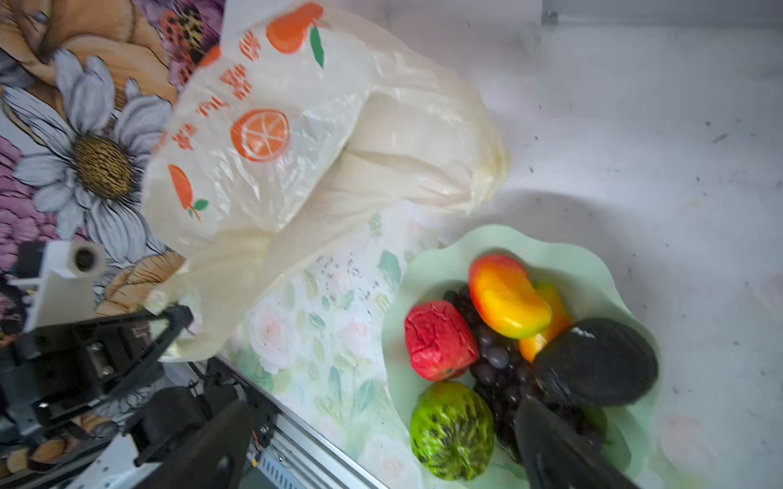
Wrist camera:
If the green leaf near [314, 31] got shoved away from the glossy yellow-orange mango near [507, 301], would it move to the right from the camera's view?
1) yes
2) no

2) no

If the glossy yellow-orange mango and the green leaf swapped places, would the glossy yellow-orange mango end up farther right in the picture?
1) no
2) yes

1) no

